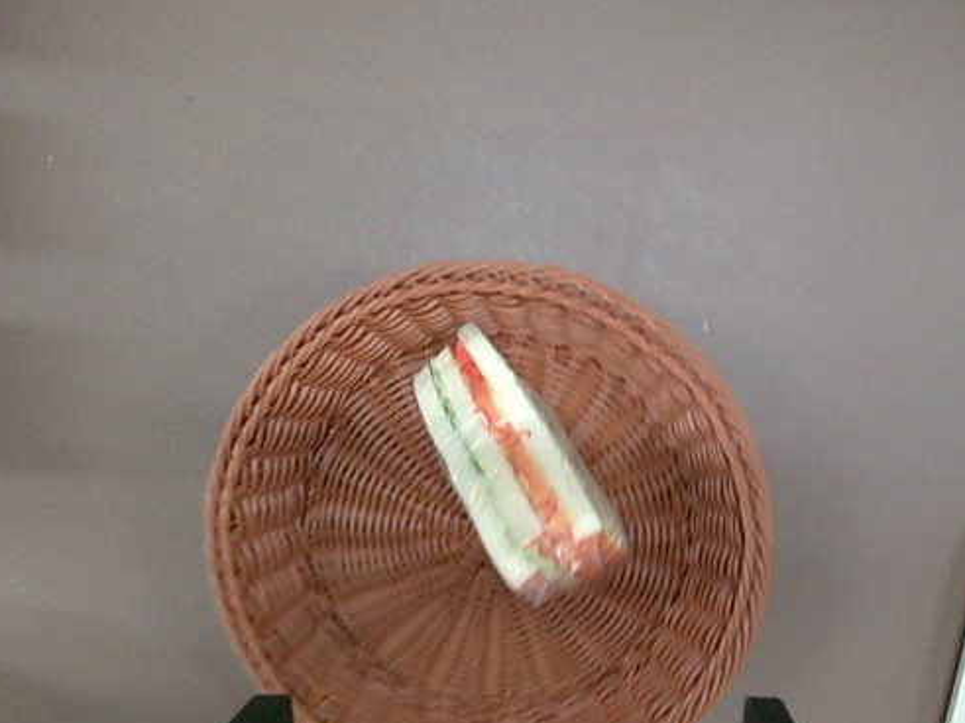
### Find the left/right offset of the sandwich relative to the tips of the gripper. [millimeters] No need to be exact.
left 14mm

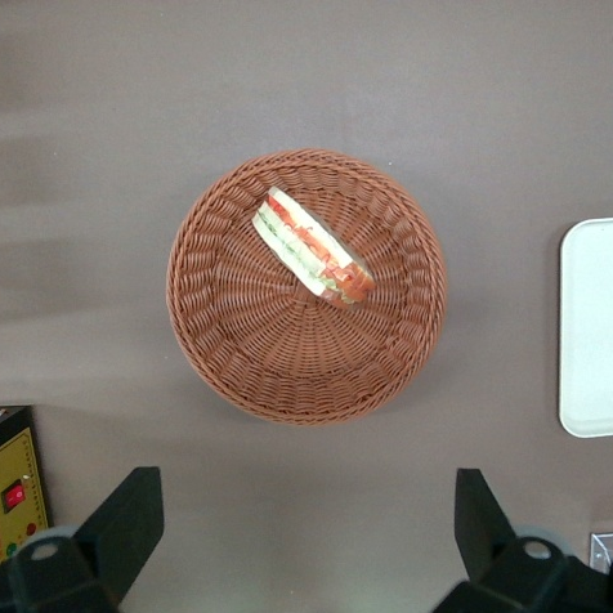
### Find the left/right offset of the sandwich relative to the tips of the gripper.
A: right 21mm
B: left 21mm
B

